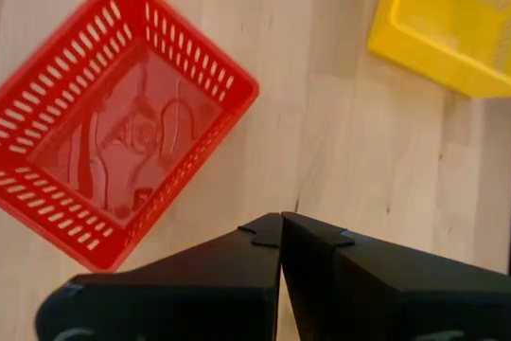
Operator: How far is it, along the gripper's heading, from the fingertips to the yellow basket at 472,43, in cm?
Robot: about 23.7 cm
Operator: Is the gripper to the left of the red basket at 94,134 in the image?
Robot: no
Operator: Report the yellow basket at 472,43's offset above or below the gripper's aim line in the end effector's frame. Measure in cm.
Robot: up 7.4 cm
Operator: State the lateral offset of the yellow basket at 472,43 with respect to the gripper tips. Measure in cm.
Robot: right 21.3 cm
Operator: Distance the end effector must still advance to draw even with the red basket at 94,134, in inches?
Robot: about 5.2 in
